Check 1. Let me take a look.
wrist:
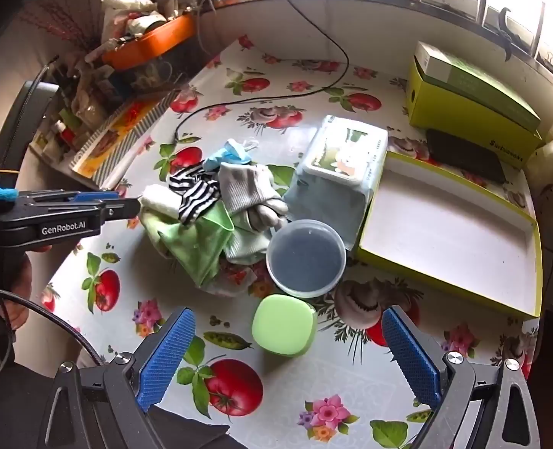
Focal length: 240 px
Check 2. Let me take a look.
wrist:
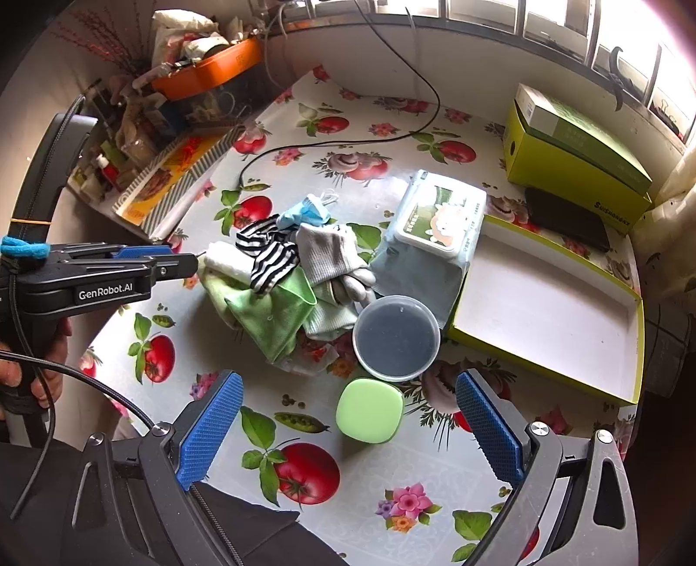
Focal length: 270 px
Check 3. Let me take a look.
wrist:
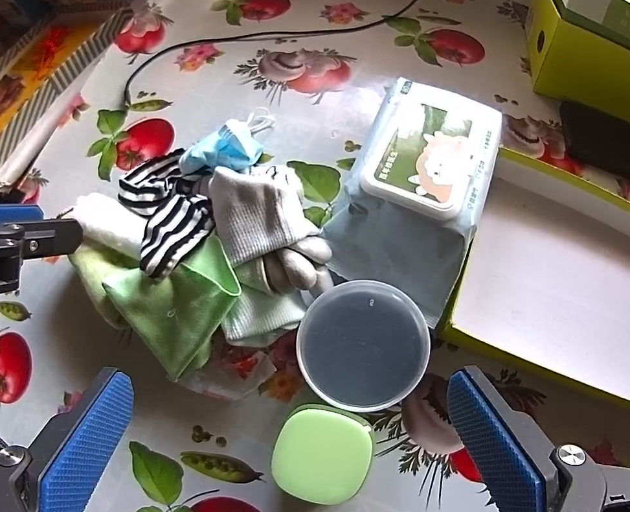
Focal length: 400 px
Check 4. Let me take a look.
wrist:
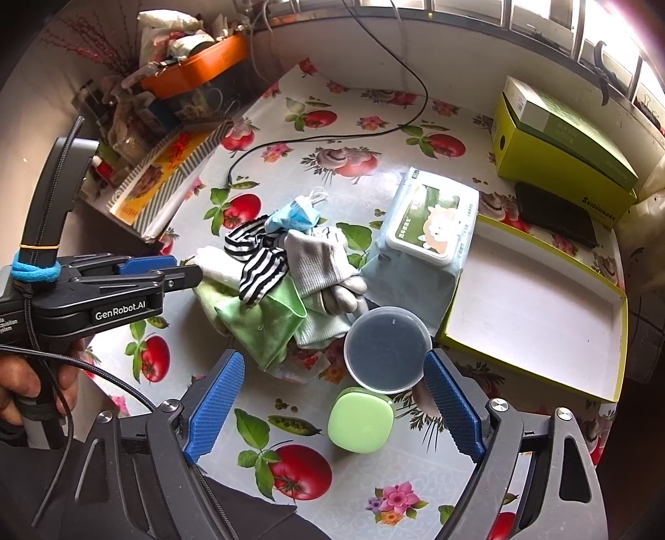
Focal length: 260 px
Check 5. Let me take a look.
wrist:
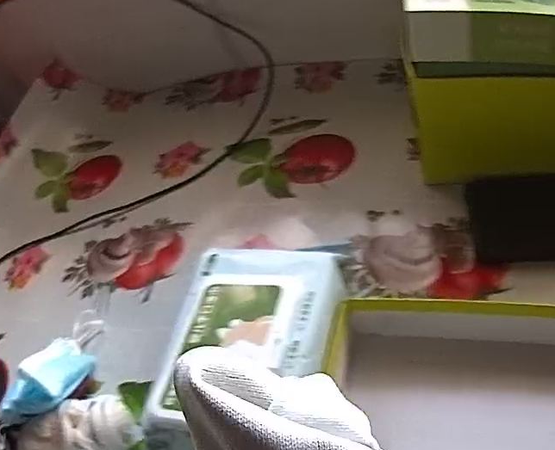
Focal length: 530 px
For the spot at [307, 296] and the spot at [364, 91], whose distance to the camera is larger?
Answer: spot at [364, 91]
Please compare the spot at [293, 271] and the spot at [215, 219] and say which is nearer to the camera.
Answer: spot at [293, 271]
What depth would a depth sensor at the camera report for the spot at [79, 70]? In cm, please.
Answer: 62.6
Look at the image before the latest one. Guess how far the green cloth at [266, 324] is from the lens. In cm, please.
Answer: 22.8
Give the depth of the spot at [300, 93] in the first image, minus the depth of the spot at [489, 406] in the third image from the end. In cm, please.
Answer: 33.7
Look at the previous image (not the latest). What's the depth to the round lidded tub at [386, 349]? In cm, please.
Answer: 19.5
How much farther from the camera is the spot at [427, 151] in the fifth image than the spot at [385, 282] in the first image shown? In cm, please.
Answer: 14.7
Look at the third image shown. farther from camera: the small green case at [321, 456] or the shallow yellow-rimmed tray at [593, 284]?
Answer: shallow yellow-rimmed tray
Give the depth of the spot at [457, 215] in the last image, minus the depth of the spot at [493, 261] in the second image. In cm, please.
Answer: 8.7
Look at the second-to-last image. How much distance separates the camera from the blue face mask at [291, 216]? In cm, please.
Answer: 25.8
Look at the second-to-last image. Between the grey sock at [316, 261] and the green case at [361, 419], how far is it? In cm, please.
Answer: 13.3
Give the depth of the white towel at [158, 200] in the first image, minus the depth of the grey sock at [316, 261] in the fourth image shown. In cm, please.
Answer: 5.4
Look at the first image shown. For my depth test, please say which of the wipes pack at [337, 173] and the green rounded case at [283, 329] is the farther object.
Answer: wipes pack
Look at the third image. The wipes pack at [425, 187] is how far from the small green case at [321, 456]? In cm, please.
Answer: 16.1
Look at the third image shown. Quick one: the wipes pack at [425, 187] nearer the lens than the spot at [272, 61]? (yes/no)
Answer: yes
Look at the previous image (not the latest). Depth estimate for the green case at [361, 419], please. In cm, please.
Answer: 17.3
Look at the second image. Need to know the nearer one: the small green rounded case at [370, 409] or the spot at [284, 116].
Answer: small green rounded case at [370, 409]
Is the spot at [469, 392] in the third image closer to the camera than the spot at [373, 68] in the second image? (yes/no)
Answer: yes
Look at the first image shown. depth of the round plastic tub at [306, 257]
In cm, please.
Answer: 20.3
